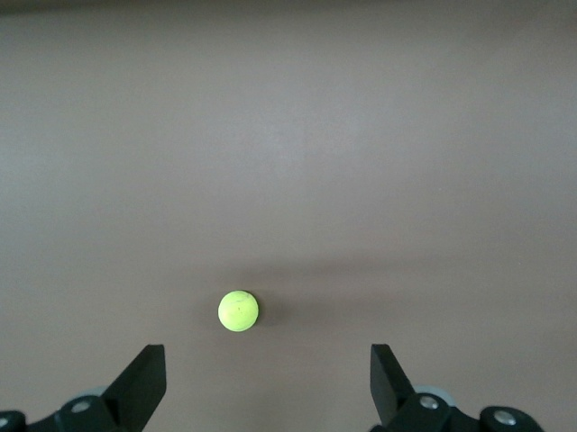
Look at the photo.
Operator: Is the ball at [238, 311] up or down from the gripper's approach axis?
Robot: down
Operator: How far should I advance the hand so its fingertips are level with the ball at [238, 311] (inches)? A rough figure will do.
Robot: 15 in
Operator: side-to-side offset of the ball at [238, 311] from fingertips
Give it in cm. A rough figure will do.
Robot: 8 cm left
